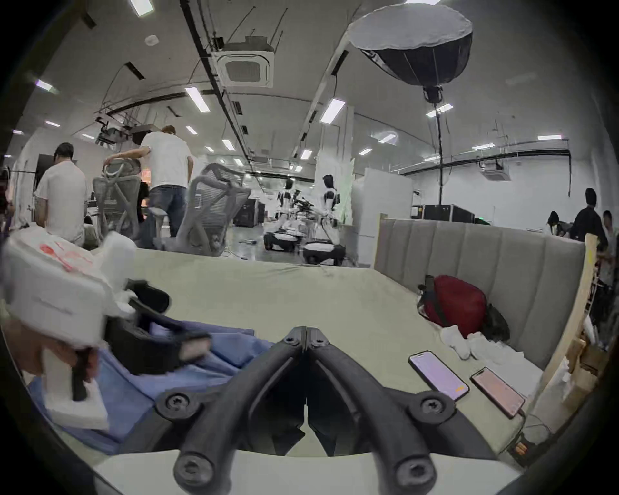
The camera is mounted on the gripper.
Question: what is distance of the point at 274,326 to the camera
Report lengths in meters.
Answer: approx. 0.444 meters

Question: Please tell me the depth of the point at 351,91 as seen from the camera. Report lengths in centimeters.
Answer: approx. 421.2 centimeters

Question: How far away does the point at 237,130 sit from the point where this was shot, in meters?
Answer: approx. 5.618 meters

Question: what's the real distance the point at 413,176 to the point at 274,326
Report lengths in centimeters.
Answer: approx. 905.6 centimeters

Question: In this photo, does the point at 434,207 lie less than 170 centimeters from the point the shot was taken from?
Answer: nope

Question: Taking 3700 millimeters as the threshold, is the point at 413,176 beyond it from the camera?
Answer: yep

